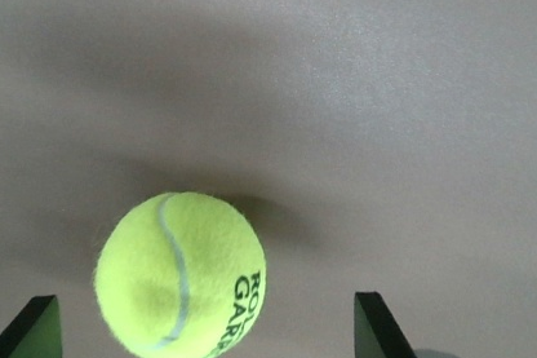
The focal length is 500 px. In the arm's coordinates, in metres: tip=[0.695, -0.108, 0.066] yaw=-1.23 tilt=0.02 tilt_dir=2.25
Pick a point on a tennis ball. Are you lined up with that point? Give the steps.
Tennis ball: at (181, 264)
Where the gripper would land: (209, 290)
Gap right in the picture ≈ -0.010 m
Gap up in the picture ≈ 0.009 m
Picture right, in the arm's axes = (cos(yaw), sin(yaw)) = (cos(-1.23), sin(-1.23)) = (0.334, -0.942)
Picture up, in the arm's axes = (-sin(yaw), cos(yaw)) = (0.942, 0.334)
Move = gap right · picture right + gap up · picture up = -0.010 · (0.334, -0.942) + 0.009 · (0.942, 0.334) = (0.005, 0.012) m
Target = tip + move = (0.695, -0.108) + (0.005, 0.012) = (0.700, -0.096) m
Length of the move = √(0.005² + 0.012²) = 0.013 m
Lined up (within 0.02 m)? 0.013 < 0.02, so yes
